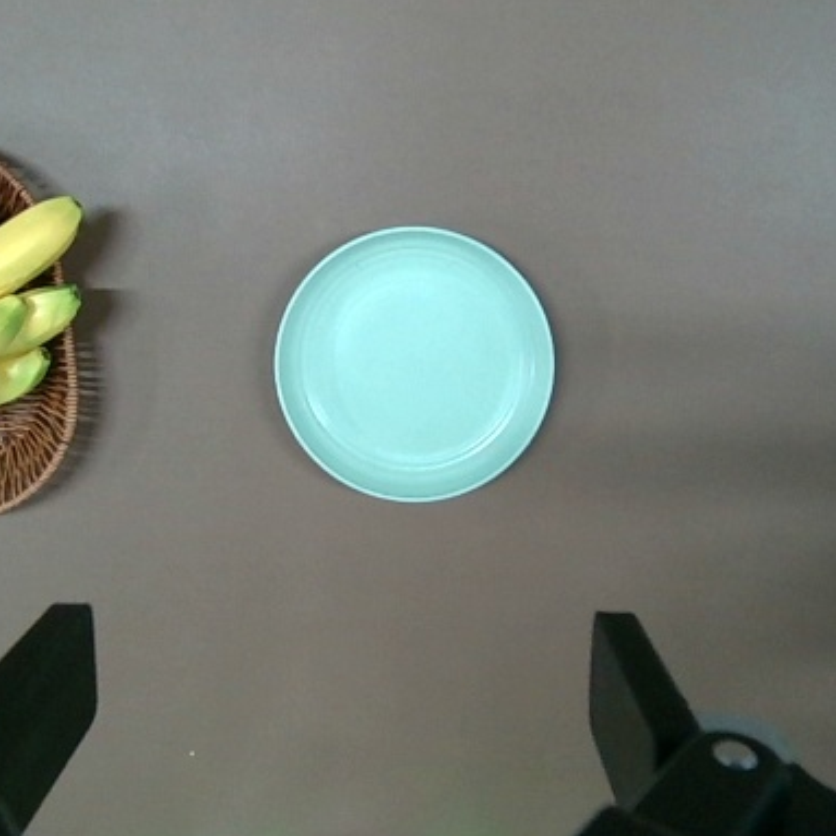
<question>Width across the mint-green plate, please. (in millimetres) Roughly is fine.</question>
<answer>199 millimetres.</answer>
